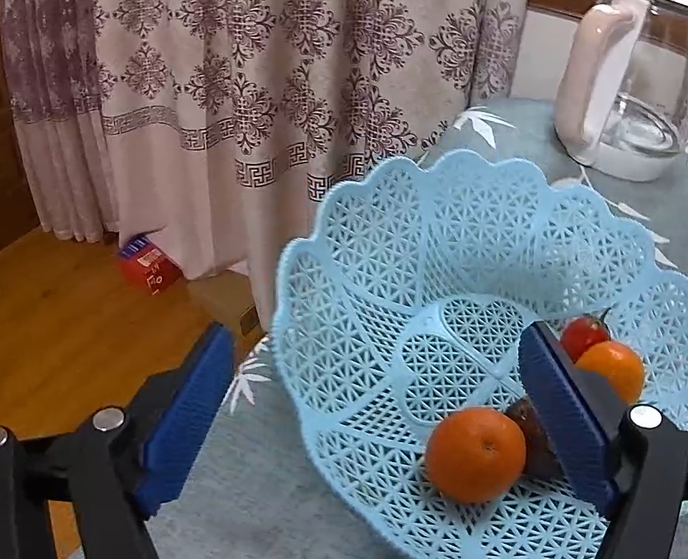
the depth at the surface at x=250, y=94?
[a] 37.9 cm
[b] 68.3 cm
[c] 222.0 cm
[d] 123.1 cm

[b]

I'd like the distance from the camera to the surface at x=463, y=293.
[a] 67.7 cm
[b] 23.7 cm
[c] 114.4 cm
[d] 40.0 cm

[b]

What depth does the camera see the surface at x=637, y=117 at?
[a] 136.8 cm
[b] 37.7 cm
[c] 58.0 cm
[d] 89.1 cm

[b]

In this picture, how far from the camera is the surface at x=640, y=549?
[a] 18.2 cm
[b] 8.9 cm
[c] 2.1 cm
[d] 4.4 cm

[d]

